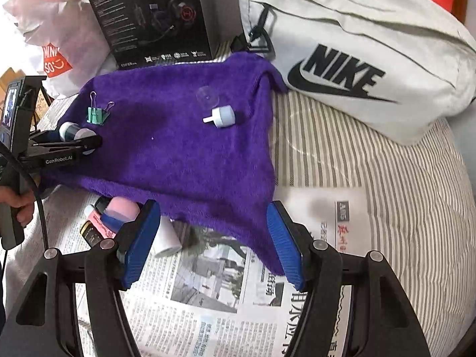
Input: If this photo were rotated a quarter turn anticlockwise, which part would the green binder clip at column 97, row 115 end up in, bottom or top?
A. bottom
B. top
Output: A. bottom
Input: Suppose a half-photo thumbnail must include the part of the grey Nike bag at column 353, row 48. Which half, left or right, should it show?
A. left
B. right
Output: B. right
